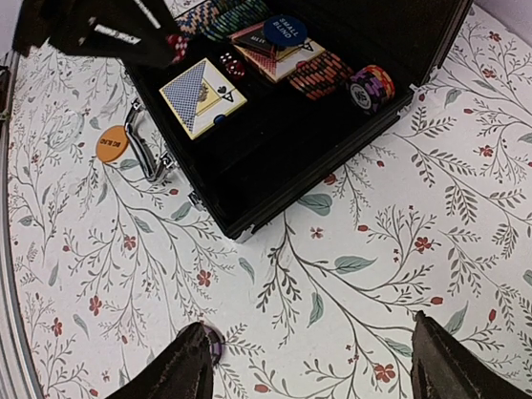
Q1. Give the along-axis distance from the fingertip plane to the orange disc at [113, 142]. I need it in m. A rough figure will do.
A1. approximately 0.25 m

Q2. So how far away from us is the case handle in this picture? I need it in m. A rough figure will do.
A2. approximately 0.30 m

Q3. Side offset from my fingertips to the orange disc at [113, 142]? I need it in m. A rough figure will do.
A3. left by 0.22 m

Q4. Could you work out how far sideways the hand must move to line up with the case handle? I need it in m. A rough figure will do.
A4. left by 0.15 m

